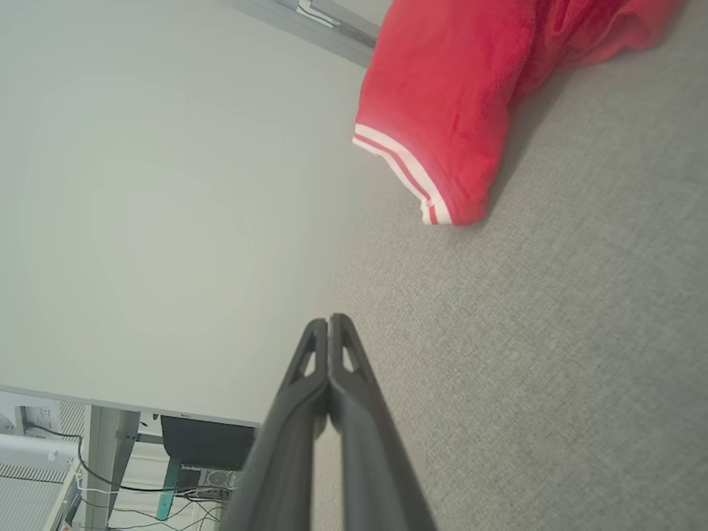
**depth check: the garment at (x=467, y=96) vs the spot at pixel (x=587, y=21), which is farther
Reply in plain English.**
Between the garment at (x=467, y=96) and the spot at pixel (x=587, y=21), the greater distance from the camera belongs to the garment at (x=467, y=96).

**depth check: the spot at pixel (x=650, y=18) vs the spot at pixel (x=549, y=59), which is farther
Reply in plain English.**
Between the spot at pixel (x=650, y=18) and the spot at pixel (x=549, y=59), the greater distance from the camera belongs to the spot at pixel (x=549, y=59).

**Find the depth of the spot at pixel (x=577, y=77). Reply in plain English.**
The spot at pixel (x=577, y=77) is at a depth of 17.2 cm.

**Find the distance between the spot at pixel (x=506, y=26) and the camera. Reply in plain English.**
The photo places the spot at pixel (x=506, y=26) at a depth of 16.2 cm.

